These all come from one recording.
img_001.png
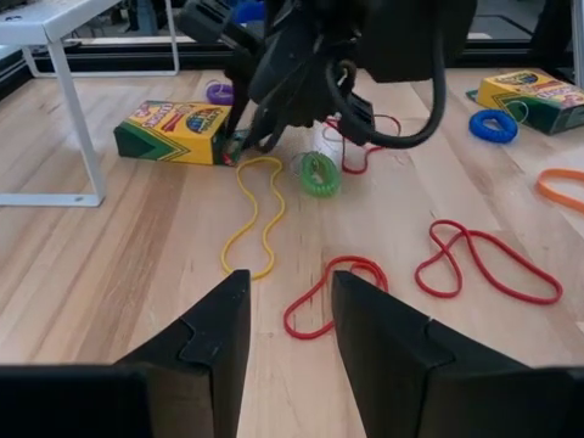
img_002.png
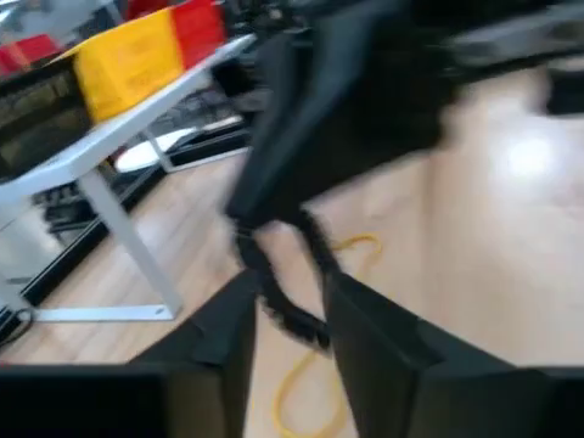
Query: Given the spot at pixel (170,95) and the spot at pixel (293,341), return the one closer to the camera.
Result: the spot at pixel (293,341)
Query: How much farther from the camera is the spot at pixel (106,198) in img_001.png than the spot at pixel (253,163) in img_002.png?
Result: 17.6cm
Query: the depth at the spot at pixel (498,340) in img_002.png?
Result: 18.9cm
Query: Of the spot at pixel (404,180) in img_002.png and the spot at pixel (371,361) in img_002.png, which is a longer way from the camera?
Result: the spot at pixel (404,180) in img_002.png
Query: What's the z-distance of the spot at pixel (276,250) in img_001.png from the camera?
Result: 27.5cm
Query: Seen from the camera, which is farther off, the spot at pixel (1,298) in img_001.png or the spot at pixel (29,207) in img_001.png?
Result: the spot at pixel (29,207) in img_001.png
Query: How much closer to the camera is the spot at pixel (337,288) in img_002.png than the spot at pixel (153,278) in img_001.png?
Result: 15.7cm
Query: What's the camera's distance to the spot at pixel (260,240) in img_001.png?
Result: 28.2cm
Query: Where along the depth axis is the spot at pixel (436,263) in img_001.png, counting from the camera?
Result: 27.0cm
